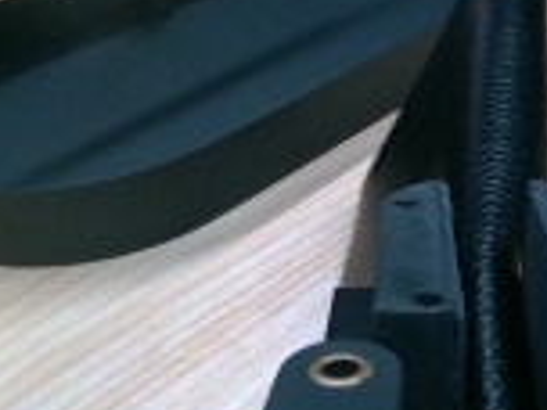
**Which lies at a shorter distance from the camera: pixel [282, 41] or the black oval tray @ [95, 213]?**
The black oval tray @ [95, 213].

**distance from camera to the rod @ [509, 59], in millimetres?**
166 mm.

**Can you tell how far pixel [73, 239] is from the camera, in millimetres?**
257 mm.

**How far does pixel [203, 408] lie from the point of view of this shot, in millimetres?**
212 mm.

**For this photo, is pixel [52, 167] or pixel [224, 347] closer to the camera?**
Pixel [224, 347].

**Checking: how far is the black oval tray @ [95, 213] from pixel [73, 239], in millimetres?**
12 mm.

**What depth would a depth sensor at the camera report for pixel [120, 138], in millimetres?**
318 mm.

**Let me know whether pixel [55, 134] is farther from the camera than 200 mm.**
Yes.

